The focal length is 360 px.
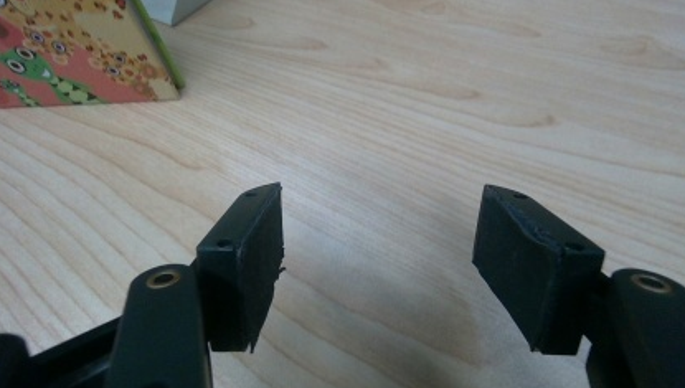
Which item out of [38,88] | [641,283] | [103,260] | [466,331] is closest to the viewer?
[641,283]

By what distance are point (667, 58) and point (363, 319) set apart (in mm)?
188

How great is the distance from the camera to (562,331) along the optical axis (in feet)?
0.229

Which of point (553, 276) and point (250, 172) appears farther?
point (250, 172)

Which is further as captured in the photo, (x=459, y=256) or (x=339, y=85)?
(x=339, y=85)

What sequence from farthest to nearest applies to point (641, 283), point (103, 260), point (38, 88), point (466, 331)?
point (38, 88), point (103, 260), point (466, 331), point (641, 283)

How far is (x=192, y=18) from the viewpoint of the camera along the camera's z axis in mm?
215

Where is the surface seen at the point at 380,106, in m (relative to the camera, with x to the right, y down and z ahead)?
(0.017, -0.040, 0.165)

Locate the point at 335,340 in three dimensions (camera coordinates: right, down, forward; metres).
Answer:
(-0.002, 0.046, 0.112)

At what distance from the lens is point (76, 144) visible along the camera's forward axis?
0.543 ft

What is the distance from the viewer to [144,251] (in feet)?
0.437

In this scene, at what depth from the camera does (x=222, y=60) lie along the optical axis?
192 millimetres

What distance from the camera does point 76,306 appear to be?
12.3cm

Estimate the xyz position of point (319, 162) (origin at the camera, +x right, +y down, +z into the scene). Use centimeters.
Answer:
(-1.0, -1.3, 15.0)

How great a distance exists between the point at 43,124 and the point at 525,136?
0.224m

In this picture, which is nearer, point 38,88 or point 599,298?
point 599,298

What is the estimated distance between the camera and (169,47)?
20.1cm

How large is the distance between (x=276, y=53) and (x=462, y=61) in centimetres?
9.6

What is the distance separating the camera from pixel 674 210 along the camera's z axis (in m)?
0.127

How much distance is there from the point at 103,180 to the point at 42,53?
6.3 cm

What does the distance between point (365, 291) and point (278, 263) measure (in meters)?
0.039

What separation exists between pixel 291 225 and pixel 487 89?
0.109 meters

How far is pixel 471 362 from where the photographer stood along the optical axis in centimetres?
10.6
